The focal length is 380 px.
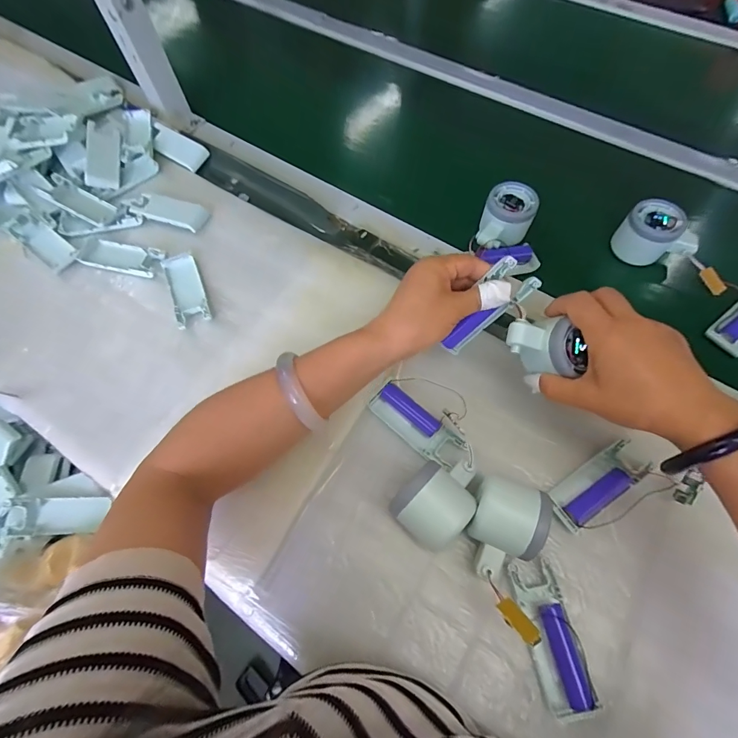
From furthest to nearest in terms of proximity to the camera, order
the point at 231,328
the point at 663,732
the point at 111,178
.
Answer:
1. the point at 111,178
2. the point at 231,328
3. the point at 663,732

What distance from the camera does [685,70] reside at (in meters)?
0.785

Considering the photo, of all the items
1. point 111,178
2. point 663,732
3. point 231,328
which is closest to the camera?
point 663,732

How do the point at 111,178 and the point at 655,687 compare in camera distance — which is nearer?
the point at 655,687

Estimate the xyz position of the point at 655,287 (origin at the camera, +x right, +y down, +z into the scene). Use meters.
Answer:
(0.351, -0.100, 0.469)

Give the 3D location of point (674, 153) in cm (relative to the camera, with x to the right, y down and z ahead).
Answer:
(44.6, -31.4, 55.8)

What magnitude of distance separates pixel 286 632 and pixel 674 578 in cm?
32.8

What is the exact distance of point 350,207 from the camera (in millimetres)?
509

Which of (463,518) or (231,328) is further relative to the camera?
(231,328)

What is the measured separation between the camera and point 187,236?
486mm

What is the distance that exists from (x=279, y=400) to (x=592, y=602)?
31.0 cm

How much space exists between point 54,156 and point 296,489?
0.569 meters

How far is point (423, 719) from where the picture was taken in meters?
0.238

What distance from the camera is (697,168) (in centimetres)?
55.0

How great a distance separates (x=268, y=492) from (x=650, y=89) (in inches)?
44.53

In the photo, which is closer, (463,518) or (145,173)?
(463,518)

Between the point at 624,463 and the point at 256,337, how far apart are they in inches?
15.21

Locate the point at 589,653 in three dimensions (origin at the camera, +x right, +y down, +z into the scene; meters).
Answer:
(0.177, 0.228, 0.307)

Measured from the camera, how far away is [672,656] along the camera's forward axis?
0.305 meters

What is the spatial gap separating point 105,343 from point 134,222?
174 mm

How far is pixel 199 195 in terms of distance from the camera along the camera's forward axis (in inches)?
20.46

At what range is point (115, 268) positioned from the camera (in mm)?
460

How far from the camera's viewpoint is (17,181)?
0.518 meters
